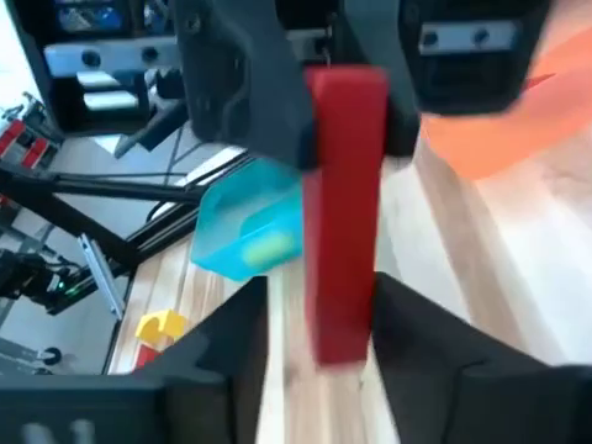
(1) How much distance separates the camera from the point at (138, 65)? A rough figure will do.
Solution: Somewhere near 13 cm.
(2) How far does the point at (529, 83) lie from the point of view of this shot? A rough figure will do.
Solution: 38 cm or so.
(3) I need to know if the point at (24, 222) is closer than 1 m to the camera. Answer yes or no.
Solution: no
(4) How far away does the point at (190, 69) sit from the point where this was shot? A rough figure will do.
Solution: About 12 cm from the camera.
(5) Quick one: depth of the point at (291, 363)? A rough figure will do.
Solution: It's about 37 cm away.
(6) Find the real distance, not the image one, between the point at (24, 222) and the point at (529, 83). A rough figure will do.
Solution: Looks like 382 cm.
